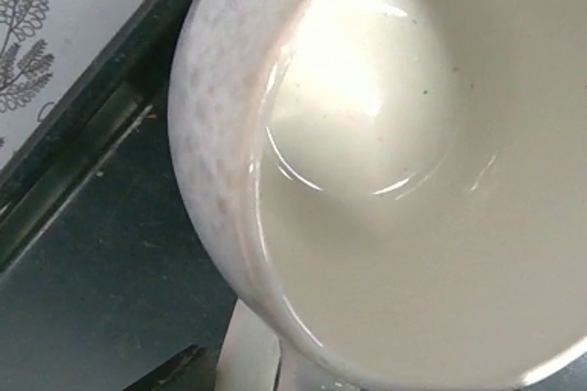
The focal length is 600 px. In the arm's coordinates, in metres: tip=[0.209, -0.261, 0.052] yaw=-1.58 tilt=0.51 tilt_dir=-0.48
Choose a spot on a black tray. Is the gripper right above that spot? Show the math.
Black tray: at (46, 274)
Spot straight below the gripper: (324, 355)
Error right in the image ≈ -0.070 m
Error up in the image ≈ 0.011 m
Image right, in the arm's axes = (cos(yaw), sin(yaw)) = (cos(-1.58), sin(-1.58)) = (-0.009, -1.000)
Image up, in the arm's axes = (-sin(yaw), cos(yaw)) = (1.000, -0.009)
Move = error right × image right + error up × image up = -0.070 × (-0.009, -1.000) + 0.011 × (1.000, -0.009) = (0.012, 0.070) m
Target = tip + move = (0.209, -0.261) + (0.012, 0.070) = (0.221, -0.191) m
Distance to move = √(0.012² + 0.070²) = 0.071 m
Lined up (within 0.02 m)? 0.071 ≥ 0.02, so no
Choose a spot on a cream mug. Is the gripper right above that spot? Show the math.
Cream mug: at (458, 167)
Spot straight below the gripper: (324, 355)
Error right in the image ≈ 0.035 m
Error up in the image ≈ 0.044 m
Image right, in the arm's axes = (cos(yaw), sin(yaw)) = (cos(-1.58), sin(-1.58)) = (-0.009, -1.000)
Image up, in the arm's axes = (-sin(yaw), cos(yaw)) = (1.000, -0.009)
Move = error right × image right + error up × image up = 0.035 × (-0.009, -1.000) + 0.044 × (1.000, -0.009) = (0.044, -0.035) m
Target = tip + move = (0.209, -0.261) + (0.044, -0.035) = (0.253, -0.296) m
Distance to move = √(0.044² + (-0.035)²) = 0.056 m
Lined up (within 0.02 m)? 0.056 ≥ 0.02, so no
